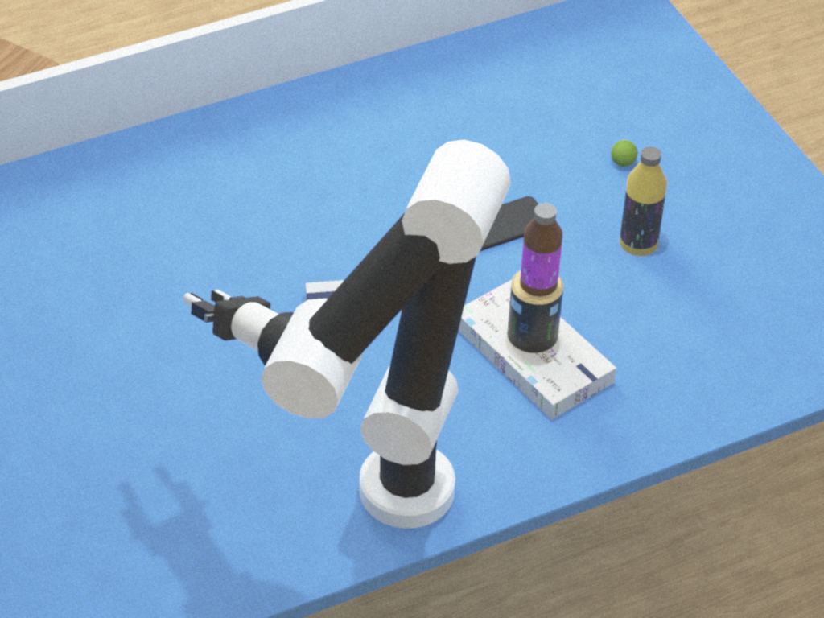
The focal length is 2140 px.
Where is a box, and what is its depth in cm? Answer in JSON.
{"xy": [541, 372], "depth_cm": 304.3}
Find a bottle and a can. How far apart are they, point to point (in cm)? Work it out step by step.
Bottle: pixel (644, 204), depth ≈ 317.7 cm
Can: pixel (533, 318), depth ≈ 301.0 cm
Gap across the image ≈ 24.1 cm
Depth gap = 317.7 − 301.0 = 16.7 cm
Straight-line distance = √(gap across the image² + depth gap²) = √(24.1² + 16.7²) = 29.3 cm
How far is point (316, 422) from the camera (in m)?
3.012
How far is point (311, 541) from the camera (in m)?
2.868
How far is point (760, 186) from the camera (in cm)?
336.8
